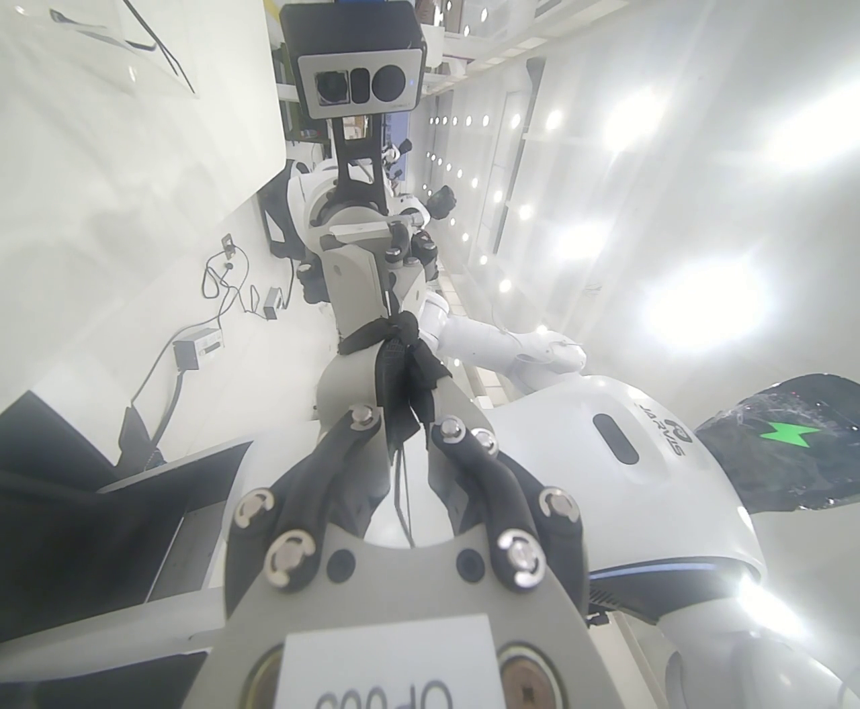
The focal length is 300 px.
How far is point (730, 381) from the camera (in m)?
3.154
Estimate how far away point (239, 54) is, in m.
0.411
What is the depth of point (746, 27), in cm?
283.0
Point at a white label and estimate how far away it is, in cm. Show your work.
Pixel: (440, 663)
Edge pixels: (282, 662), (496, 662)
Size in the image = 496 − 282 = 214 px
Real size ≈ 3.4 cm
Distance from the camera = focal length × real size / size in the image = 300 × 3.4 / 214 = 4.8 cm
